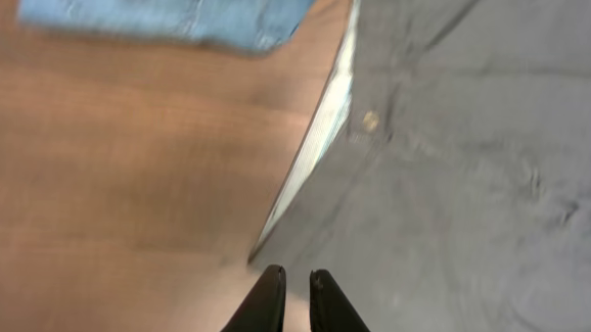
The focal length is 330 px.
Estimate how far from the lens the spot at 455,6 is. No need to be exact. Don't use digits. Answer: Thirty-four centimetres
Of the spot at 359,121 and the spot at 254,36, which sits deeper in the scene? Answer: The spot at 359,121
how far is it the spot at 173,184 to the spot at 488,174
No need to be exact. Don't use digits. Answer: Thirty-three centimetres
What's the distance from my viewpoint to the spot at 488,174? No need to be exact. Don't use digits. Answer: Thirty-five centimetres
